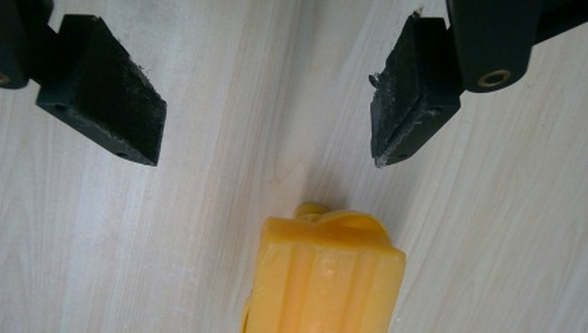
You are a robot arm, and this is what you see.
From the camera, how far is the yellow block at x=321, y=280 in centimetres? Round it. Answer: 14 cm.
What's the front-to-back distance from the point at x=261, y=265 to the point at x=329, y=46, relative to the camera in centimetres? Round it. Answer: 6 cm.
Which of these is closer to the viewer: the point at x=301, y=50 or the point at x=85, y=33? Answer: The point at x=85, y=33.
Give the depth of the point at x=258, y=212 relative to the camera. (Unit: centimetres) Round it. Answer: 22 cm.
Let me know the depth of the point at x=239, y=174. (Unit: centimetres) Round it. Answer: 21 cm.
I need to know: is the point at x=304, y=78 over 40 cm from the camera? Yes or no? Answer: No.
